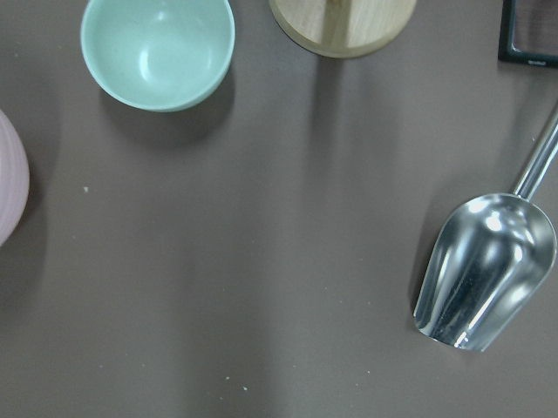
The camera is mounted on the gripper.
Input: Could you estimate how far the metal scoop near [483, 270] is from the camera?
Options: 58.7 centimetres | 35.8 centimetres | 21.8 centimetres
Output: 35.8 centimetres
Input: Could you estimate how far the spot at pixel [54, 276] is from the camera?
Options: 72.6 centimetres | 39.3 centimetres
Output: 39.3 centimetres
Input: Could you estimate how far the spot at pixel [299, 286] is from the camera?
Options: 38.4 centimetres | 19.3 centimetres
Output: 38.4 centimetres
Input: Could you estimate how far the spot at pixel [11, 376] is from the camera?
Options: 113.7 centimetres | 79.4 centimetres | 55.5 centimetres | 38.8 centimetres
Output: 38.8 centimetres
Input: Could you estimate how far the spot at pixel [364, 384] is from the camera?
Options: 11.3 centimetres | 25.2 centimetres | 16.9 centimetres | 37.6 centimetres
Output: 37.6 centimetres
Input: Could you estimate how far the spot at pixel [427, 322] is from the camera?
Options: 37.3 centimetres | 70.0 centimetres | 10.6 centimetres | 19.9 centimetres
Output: 37.3 centimetres
